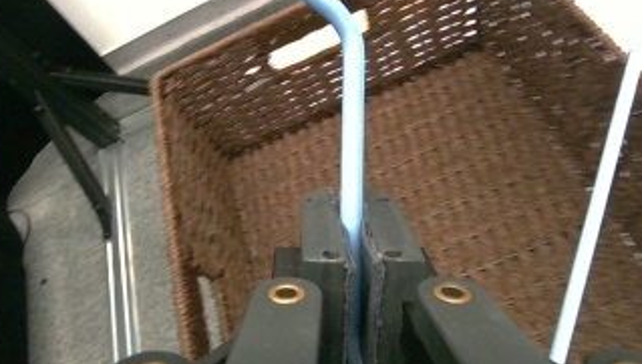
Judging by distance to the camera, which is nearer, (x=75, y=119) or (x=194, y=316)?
(x=194, y=316)

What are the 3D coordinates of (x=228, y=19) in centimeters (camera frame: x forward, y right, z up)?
(139.5, -29.7, 52.1)

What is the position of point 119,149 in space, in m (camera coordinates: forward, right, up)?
(1.246, -0.589, 0.094)

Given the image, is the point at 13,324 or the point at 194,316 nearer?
the point at 194,316

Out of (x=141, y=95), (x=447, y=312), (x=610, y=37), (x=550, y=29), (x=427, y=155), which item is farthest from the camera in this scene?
(x=141, y=95)

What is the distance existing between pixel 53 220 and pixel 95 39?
55.4 centimetres

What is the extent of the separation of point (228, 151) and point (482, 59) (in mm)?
236

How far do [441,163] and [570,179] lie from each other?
0.089 m

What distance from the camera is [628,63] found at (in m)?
0.221

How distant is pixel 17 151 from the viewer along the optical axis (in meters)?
1.159

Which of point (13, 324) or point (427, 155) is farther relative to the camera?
point (13, 324)

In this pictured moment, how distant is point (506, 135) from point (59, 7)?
1.277 metres

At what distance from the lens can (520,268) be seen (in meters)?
0.301

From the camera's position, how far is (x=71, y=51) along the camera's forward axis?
1118 mm

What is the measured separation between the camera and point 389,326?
3.15 inches

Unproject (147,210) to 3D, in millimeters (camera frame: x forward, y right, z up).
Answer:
(1120, -456, -74)

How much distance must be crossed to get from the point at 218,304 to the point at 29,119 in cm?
117.6

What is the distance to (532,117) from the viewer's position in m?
0.346

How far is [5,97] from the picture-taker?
42.25 inches

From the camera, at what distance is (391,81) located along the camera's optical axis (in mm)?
396

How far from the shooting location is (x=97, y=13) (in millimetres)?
1231

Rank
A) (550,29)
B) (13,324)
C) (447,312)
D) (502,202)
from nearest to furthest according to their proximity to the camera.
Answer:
(447,312) < (550,29) < (502,202) < (13,324)

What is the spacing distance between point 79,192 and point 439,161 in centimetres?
115.9
